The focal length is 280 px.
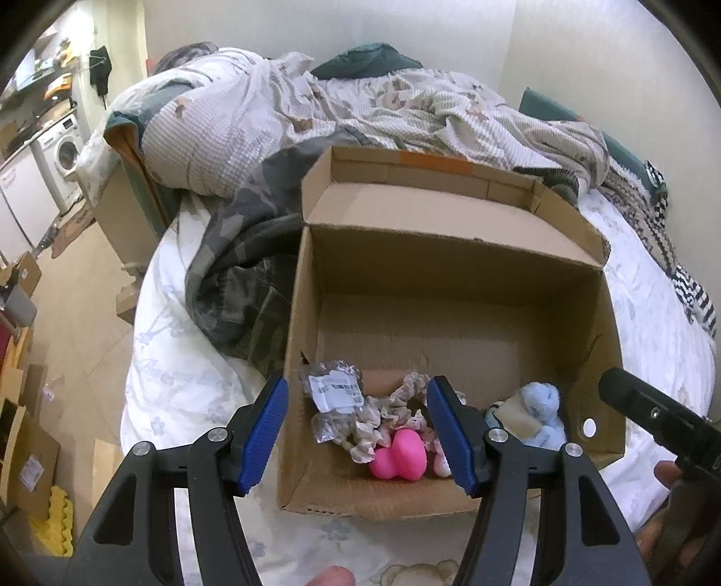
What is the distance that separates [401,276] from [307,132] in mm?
348

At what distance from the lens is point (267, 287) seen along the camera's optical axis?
0.253 m

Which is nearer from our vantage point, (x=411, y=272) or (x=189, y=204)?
(x=411, y=272)

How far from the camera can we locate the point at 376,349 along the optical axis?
0.854 ft

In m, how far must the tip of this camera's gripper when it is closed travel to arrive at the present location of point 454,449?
0.062

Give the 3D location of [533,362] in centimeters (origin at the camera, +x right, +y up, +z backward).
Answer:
(19.6, -6.2, -26.0)

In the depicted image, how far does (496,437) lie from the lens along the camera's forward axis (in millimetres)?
72

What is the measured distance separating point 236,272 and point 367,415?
185 mm

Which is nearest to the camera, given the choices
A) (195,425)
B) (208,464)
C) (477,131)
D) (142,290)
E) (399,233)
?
(208,464)

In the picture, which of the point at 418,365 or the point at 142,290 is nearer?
the point at 418,365

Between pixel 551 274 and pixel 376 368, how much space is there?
0.191 metres

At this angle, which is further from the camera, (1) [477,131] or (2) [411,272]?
(1) [477,131]

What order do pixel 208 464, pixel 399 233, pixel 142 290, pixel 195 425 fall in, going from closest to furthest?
pixel 208 464, pixel 399 233, pixel 195 425, pixel 142 290

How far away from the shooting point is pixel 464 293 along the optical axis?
267 mm

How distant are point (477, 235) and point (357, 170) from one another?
0.193 metres

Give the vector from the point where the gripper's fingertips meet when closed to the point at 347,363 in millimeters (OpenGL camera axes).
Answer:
(-9, -17, -118)

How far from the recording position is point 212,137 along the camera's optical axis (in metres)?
0.307

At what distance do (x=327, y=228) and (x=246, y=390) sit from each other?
16.9cm

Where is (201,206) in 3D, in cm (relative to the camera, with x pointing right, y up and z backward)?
(-26.4, 17.0, -39.6)

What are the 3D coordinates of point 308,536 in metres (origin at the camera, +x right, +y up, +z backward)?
(-0.041, -0.191, -0.169)

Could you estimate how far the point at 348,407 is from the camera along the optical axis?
0.693ft

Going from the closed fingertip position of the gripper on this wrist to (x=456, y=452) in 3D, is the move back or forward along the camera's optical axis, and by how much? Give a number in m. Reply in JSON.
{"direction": "back", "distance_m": 0.054}

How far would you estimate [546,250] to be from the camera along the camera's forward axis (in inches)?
7.63

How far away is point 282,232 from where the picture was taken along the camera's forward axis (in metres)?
0.282

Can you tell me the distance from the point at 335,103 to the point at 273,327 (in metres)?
0.727

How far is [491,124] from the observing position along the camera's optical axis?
1.262ft

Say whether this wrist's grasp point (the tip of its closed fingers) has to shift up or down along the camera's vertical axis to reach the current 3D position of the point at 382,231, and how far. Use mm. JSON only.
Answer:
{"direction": "up", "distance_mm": 86}
